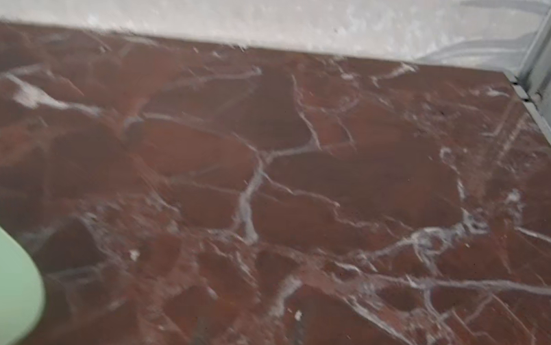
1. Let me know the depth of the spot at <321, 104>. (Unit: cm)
40.5
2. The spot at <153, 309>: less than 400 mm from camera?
Yes
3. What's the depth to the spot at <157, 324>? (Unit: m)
0.243
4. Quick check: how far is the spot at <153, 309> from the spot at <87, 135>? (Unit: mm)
148
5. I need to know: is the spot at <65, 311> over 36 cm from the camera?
No
